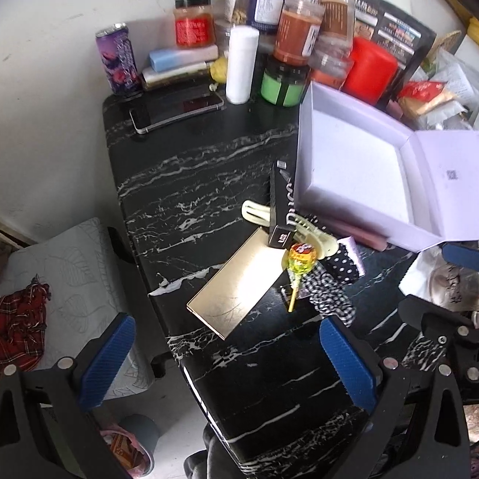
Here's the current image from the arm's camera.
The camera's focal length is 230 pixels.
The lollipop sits 181 millimeters from the camera.
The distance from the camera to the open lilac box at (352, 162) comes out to 289 millimeters.
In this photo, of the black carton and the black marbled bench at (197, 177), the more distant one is the black marbled bench.
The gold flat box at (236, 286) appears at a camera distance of 194 millimeters.
